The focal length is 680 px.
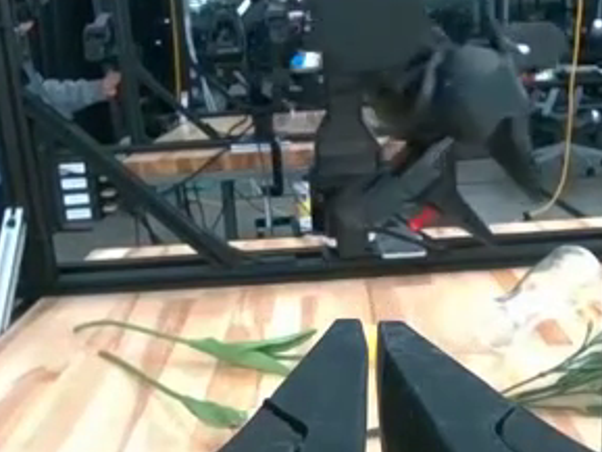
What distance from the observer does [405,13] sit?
362 mm

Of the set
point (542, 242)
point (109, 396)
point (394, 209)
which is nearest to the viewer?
point (394, 209)

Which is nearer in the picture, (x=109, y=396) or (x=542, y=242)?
(x=109, y=396)

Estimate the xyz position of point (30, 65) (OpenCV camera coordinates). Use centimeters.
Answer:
(-29.5, -17.5, 75.1)

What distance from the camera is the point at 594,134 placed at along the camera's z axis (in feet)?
13.390

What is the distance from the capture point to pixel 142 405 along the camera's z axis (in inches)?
20.59

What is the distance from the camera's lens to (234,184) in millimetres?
1811

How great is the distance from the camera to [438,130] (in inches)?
16.74

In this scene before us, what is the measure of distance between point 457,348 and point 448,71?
26.6 cm

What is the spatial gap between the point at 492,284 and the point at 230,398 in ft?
1.080

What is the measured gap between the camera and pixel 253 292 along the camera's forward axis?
2.451ft

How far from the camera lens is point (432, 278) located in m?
0.749

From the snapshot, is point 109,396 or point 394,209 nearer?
point 394,209

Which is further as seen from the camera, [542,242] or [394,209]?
[542,242]

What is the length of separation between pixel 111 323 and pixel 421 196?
385 mm

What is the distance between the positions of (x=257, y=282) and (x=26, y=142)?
11.61 inches

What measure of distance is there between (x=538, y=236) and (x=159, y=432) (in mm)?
516

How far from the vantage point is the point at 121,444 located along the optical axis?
47.3 centimetres

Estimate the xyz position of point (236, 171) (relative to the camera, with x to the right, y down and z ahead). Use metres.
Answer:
(-0.166, -0.140, 1.774)

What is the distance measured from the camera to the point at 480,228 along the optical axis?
491 mm

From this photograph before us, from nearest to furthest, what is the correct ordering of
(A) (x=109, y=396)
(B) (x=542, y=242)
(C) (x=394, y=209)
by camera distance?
1. (C) (x=394, y=209)
2. (A) (x=109, y=396)
3. (B) (x=542, y=242)

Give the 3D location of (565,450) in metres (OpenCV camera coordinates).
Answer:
(0.026, 0.022, 0.064)

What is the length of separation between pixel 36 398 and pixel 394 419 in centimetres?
52.1
